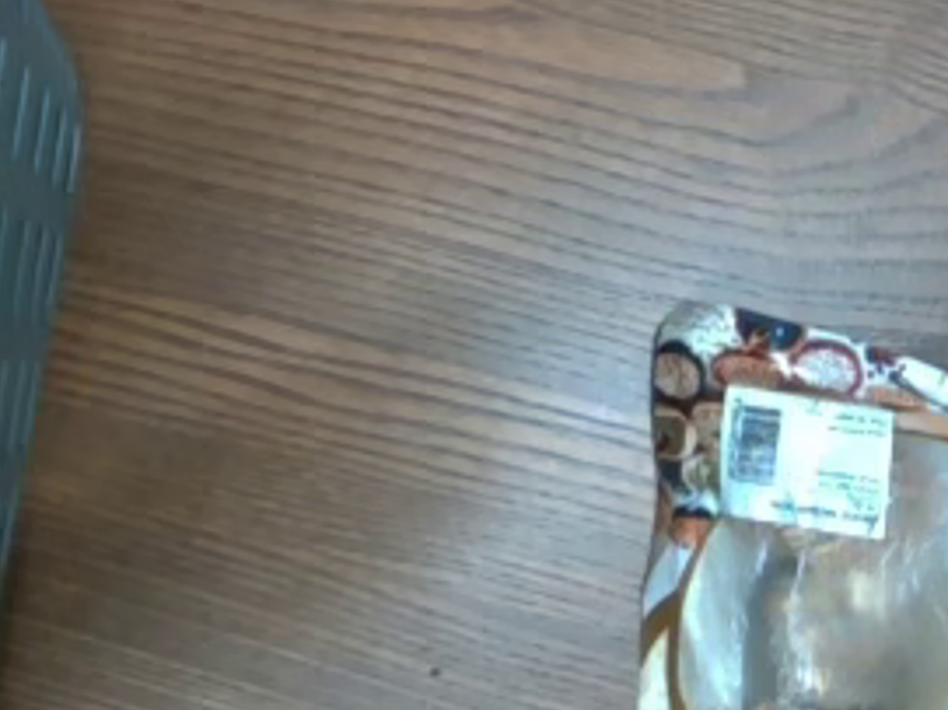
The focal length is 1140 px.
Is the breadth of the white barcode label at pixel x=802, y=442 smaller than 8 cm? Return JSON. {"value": true}
